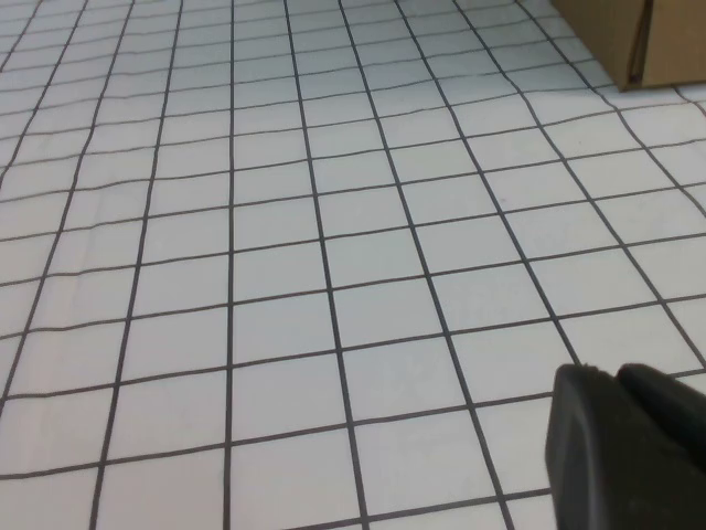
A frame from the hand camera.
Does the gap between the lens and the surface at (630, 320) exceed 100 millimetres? yes
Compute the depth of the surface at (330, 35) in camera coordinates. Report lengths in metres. approximately 0.553 metres
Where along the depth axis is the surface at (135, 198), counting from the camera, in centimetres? approximately 39.7 centimetres
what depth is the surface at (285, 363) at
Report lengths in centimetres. approximately 29.0 centimetres
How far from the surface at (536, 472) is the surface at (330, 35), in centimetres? approximately 41.8 centimetres
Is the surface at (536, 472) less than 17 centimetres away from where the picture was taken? no
